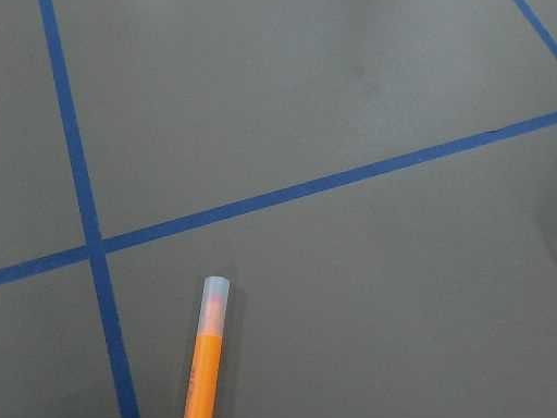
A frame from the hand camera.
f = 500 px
Compute the norm of the vector from pixel x=67, y=291 to pixel x=152, y=99.
[a] 0.076 m
[b] 0.019 m
[c] 0.152 m
[d] 0.039 m
c

What is the distance between the camera and pixel x=510, y=134?
[a] 0.630 m
[b] 0.149 m
[c] 0.240 m
[d] 0.389 m
d

camera to pixel x=152, y=99 distance pls
[a] 0.382 m
[b] 0.575 m
a

Estimate depth: pixel x=258, y=364.
[a] 0.307 m
[b] 0.651 m
[c] 0.145 m
a

Is pixel x=67, y=291 less than 0.4 m from the camera?
[a] Yes
[b] No
a

What's the camera depth reading for pixel x=75, y=375?
[a] 1.130 m
[b] 0.155 m
[c] 0.583 m
[d] 0.300 m
d

What's the distance to pixel x=273, y=241 from the camera position?
[a] 0.224 m
[b] 0.341 m
[c] 0.147 m
[d] 0.097 m
b

